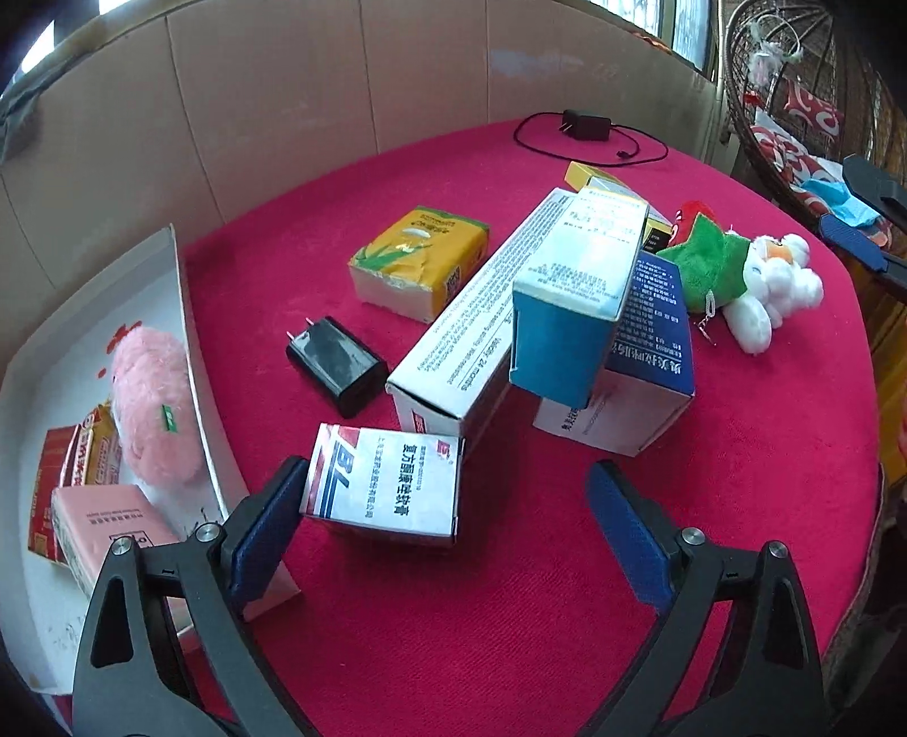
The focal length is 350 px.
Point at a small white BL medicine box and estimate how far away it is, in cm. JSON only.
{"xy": [386, 485], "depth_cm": 10.1}
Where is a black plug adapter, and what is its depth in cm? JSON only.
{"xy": [336, 366], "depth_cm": 14.4}
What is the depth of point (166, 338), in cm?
11.7
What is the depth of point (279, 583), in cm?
9.3
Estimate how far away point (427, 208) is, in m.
0.207
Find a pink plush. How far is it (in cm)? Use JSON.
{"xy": [151, 409], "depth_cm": 9.5}
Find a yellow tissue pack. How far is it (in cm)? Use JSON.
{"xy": [420, 261], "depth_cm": 16.9}
